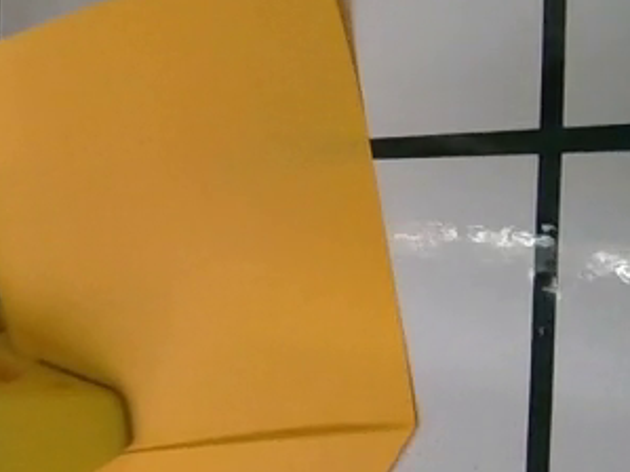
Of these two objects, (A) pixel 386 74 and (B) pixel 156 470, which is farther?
(B) pixel 156 470

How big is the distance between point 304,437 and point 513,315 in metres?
0.052

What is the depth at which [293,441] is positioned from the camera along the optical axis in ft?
0.557

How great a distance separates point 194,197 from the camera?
17.1 centimetres

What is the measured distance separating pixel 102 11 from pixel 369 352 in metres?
0.088

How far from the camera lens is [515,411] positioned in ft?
0.458

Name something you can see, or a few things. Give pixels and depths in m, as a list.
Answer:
- paper (171, 247): 0.174 m

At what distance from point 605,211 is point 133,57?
95 mm

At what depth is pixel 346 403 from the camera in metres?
0.162

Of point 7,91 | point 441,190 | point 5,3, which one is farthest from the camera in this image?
point 5,3

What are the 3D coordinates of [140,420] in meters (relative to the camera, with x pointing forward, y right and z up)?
(0.186, -0.040, -0.042)

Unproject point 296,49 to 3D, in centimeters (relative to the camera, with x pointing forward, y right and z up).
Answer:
(16.4, -0.4, 3.7)

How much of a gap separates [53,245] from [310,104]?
0.065 m

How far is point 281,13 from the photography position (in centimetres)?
16.5

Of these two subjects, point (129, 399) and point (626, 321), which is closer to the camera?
point (626, 321)

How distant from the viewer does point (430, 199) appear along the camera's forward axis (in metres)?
0.151

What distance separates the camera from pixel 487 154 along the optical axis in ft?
0.469

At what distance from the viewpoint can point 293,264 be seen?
0.166m
